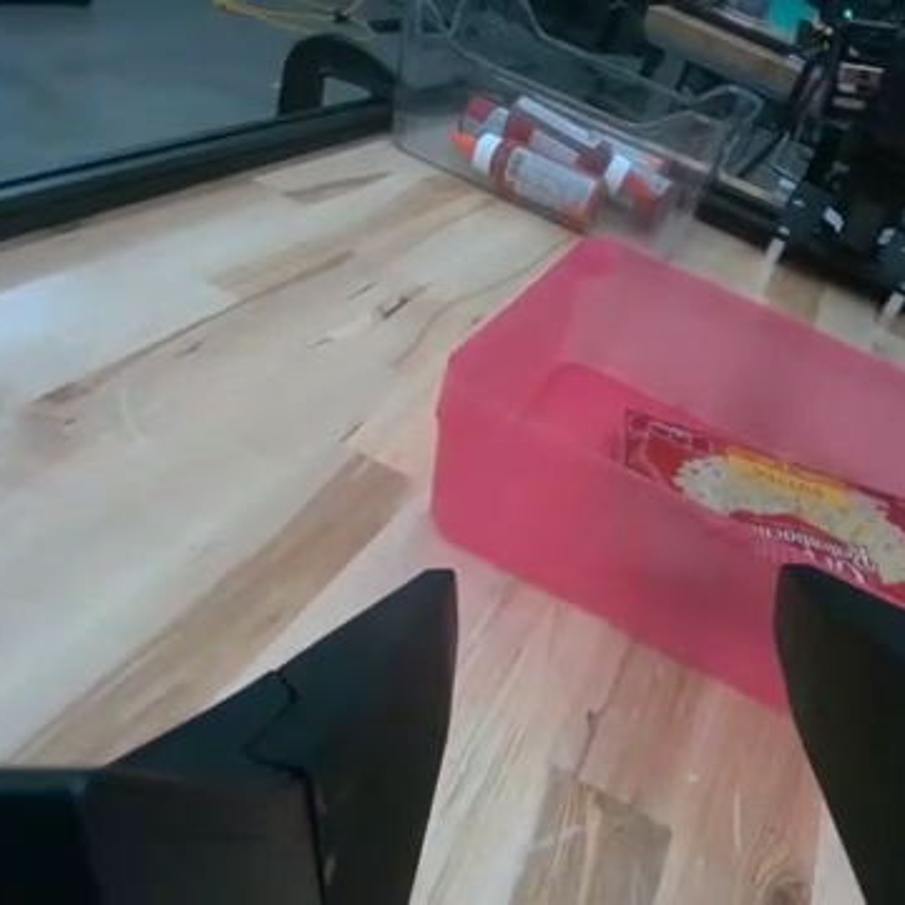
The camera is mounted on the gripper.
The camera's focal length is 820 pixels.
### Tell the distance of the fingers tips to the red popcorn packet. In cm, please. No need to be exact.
28

